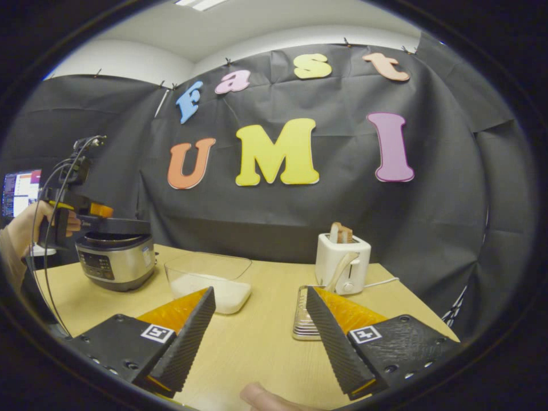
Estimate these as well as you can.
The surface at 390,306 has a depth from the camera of 31.7 centimetres.
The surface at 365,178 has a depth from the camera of 58.5 centimetres.
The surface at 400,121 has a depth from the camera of 50.5 centimetres.
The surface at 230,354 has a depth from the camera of 19.2 centimetres.
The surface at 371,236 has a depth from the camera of 61.1 centimetres.
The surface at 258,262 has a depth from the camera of 70.3 centimetres.
